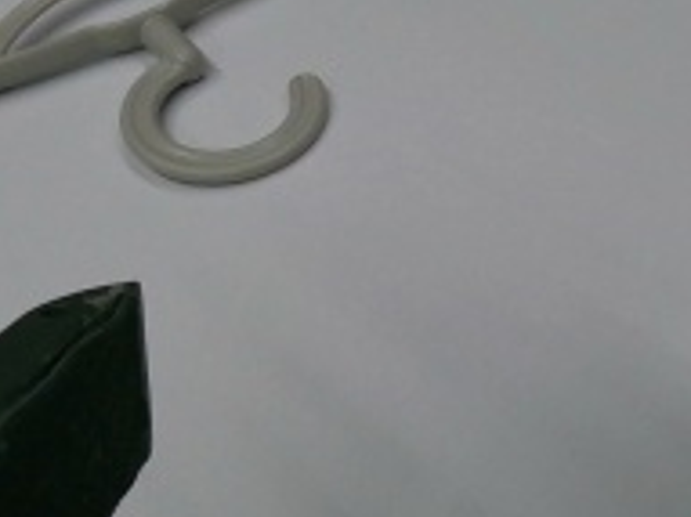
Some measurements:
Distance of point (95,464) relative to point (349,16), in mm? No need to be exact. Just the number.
244

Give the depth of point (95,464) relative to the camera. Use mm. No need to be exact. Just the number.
77

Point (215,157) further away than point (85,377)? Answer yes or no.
yes

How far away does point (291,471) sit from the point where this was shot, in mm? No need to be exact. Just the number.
178

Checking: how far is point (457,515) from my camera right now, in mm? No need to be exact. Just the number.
166

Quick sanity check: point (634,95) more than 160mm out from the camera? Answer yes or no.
yes

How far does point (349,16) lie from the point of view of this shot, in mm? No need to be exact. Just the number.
293

